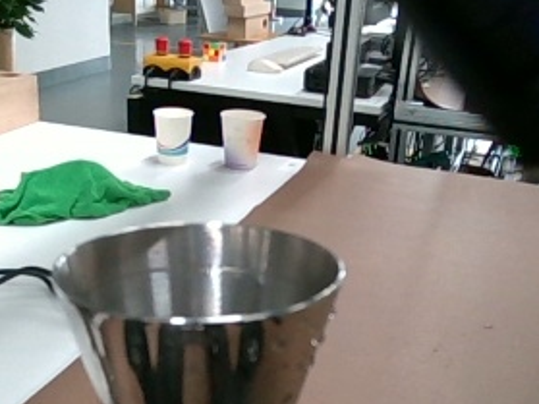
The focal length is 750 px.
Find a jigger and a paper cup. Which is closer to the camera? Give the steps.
Jigger: at (178, 325), depth ≈ 10.4 cm
Paper cup: at (174, 122), depth ≈ 125.5 cm
Compare the depths: 10.4 < 125.5
Closer: jigger
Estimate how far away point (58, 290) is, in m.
0.118
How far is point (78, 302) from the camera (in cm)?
11.2
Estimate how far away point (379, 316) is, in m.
0.764
